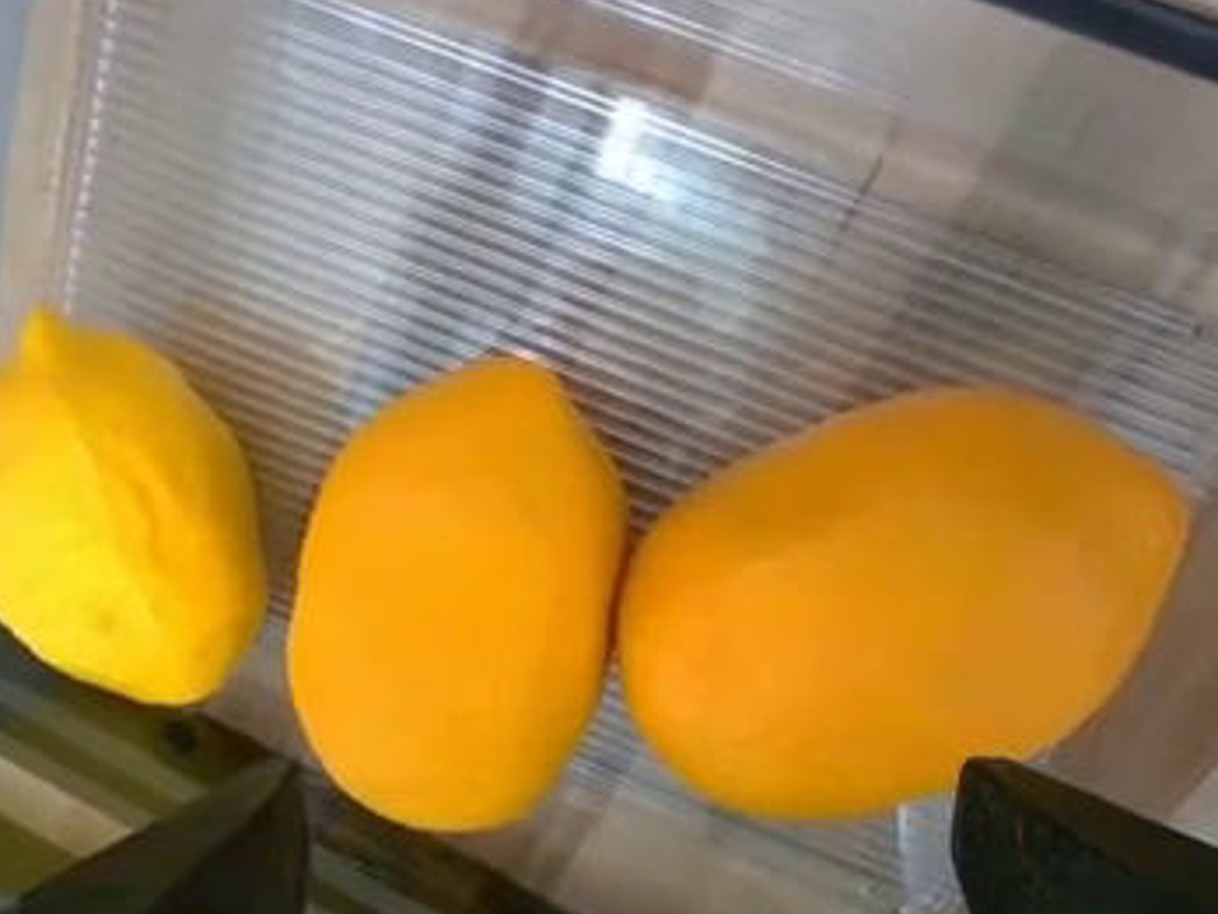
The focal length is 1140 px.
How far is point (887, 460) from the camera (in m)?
0.151
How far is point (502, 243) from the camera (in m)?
0.194
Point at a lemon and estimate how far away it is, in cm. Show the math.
Pixel: (106, 506)
Edge pixels: (22, 641), (199, 398)
Size in the image = sqrt((199 - 22)^2 + (641 - 398)^2) = 301 px
Actual size ≈ 5.2 cm
Depth = focal length * actual size / size in the image = 1140 * 5.2 / 301 = 19.7 cm
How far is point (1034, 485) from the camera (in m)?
0.146
